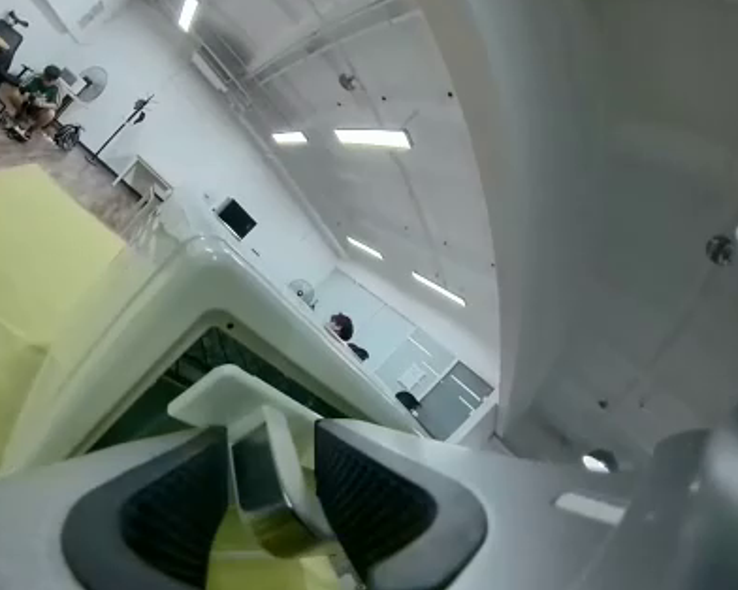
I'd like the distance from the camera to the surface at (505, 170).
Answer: 1.42 meters
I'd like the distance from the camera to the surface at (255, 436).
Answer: 0.10 meters
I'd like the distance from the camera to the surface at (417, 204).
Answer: 4.59 meters
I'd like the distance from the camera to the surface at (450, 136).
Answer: 3.20 meters
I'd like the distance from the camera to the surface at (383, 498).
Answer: 0.08 meters
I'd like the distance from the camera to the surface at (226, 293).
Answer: 0.10 meters
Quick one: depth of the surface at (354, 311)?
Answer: 6.19 meters
